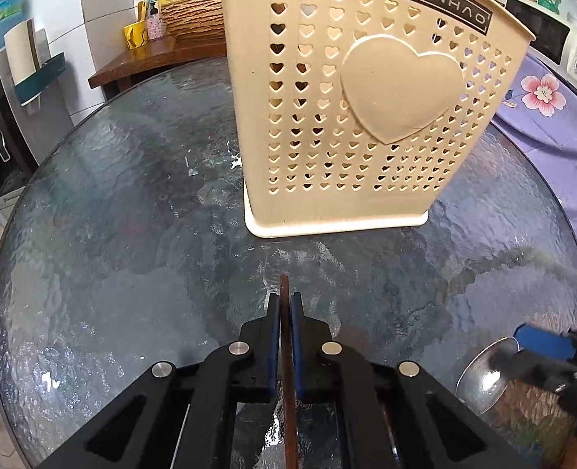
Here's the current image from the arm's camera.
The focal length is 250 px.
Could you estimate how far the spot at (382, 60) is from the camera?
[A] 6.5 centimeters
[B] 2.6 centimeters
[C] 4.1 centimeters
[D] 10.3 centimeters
[A]
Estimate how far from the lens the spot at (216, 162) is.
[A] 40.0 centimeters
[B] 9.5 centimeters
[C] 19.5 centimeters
[C]
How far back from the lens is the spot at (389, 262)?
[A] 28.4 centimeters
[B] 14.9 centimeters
[B]
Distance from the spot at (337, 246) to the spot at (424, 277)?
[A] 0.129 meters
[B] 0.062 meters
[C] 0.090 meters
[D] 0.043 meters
[B]
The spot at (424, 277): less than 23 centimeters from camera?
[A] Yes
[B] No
[A]
